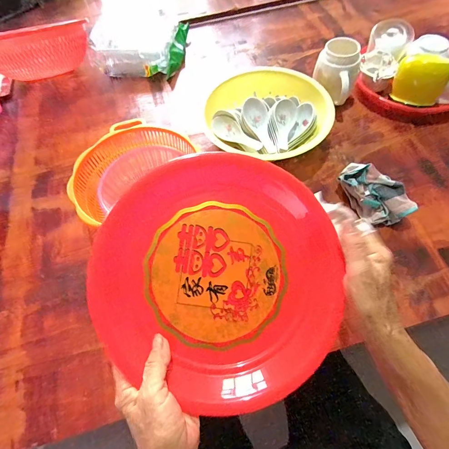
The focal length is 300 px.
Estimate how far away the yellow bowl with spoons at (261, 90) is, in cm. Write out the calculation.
Endpoints: (202, 113), (334, 113)
Physical size ~ 26.7 cm
Size in the image = 334 - 202 = 132 px
Distance from the camera = focal length * physical size / size in the image = 300 * 26.7 / 132 = 60.7 cm
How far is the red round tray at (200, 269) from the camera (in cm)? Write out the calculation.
Endpoints: (215, 152), (215, 417)
Physical size ~ 28.2 cm
Size in the image = 417 - 152 = 265 px
Distance from the camera = focal length * physical size / size in the image = 300 * 28.2 / 265 = 31.9 cm
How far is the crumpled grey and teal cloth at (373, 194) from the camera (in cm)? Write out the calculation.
Endpoints: (352, 163), (394, 224)
Physical size ~ 12.7 cm
Size in the image = sqrt((394 - 352)**2 + (224 - 163)**2) = 74 px
Distance from the camera = focal length * physical size / size in the image = 300 * 12.7 / 74 = 51.5 cm
